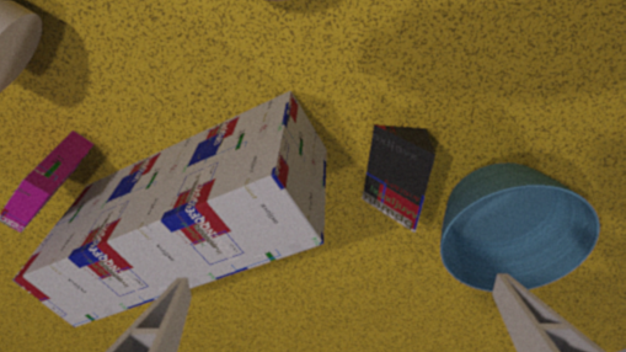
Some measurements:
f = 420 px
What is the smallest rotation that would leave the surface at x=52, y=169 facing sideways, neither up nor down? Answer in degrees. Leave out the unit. 0
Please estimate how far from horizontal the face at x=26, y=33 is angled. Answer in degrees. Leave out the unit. 90
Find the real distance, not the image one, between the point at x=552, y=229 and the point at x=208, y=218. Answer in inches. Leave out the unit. 11.2
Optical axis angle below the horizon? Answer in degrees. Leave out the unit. 52
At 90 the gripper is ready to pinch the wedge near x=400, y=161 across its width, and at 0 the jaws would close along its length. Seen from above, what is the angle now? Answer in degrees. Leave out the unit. 87
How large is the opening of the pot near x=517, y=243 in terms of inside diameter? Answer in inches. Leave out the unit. 4.4
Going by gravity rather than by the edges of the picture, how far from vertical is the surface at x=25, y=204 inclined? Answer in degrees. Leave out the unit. 90
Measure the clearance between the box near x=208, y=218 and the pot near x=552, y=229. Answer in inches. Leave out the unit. 3.9
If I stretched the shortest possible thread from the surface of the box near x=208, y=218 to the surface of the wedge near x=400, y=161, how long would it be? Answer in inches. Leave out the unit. 1.4
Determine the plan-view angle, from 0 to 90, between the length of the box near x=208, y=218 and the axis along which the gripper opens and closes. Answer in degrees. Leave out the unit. 28
